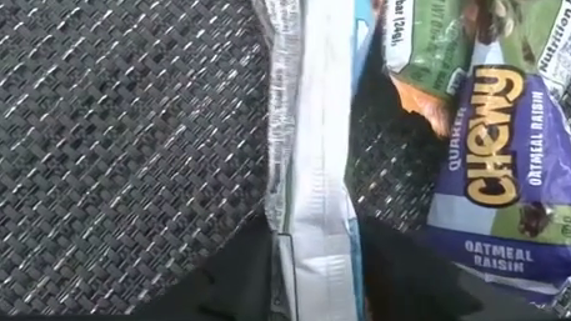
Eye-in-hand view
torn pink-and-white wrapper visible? Nope.
At which pixel can you see the blue oatmeal-raisin bar, and how far away, in cm? If something is missing from the image, reply 'none'. (506, 185), 10 centimeters
Can you tell how far the wrapper at (311, 291) is from the camera (cm)? No need to be exact. If something is missing from the image, reply 'none'. 9
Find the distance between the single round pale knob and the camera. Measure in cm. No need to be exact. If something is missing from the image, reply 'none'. none
I want to know how far the spot at (1, 89) is from the camera. Measure in cm. No need to be exact. 11
Where in the image can you see a silver-edged bar? If something is missing from the image, reply 'none'. (310, 123)
